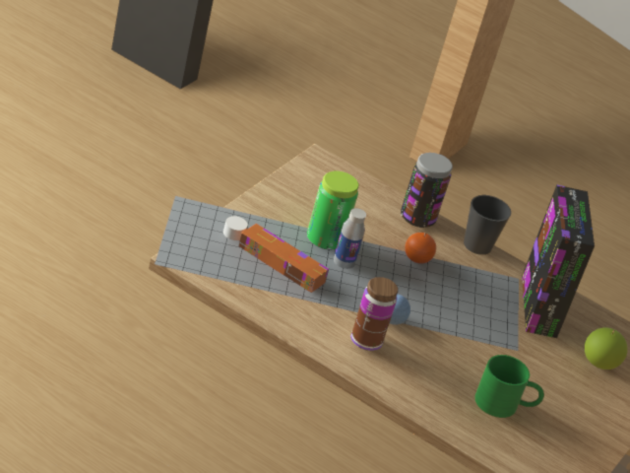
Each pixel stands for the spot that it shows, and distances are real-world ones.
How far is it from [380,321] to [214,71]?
199.4 centimetres

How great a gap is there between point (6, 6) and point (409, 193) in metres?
1.969

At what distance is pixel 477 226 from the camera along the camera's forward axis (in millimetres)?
3230

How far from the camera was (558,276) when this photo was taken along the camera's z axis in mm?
3030

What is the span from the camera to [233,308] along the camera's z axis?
2.987 meters

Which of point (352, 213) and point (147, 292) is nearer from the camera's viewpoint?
point (352, 213)

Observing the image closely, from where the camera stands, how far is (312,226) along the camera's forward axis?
316.6cm

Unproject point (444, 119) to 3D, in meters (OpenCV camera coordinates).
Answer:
(0.356, -0.321, 4.515)

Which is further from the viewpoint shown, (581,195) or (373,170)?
(373,170)

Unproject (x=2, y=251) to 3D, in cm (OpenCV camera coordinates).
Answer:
(-75.2, 3.7, 394.7)

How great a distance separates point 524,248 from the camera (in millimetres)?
4417

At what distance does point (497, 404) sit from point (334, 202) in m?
0.507

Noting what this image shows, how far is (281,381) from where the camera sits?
3800 millimetres

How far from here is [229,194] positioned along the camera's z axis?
14.181 ft

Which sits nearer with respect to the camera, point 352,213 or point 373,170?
point 352,213

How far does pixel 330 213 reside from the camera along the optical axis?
10.244 feet

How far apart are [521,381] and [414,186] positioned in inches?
20.25

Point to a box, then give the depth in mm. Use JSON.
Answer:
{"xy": [557, 261], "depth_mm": 3009}
